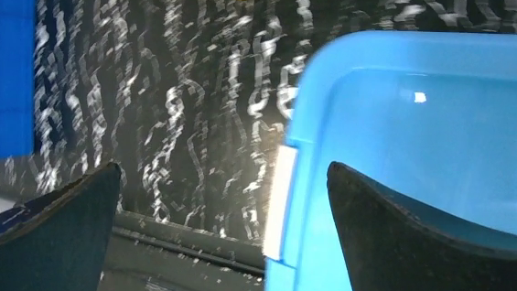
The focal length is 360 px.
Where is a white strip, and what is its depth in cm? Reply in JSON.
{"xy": [286, 154], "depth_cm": 24.1}
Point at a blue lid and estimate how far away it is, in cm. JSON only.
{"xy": [414, 108], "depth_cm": 20.5}
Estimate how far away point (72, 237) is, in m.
0.102
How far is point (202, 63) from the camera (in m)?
0.485
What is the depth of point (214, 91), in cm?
47.9
